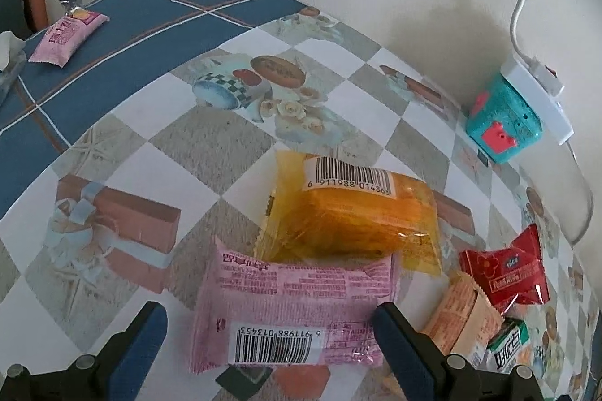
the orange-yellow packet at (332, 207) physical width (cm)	5.0
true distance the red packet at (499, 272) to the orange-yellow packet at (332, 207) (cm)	14.8
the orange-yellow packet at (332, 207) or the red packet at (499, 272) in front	orange-yellow packet
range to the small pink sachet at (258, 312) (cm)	11.0
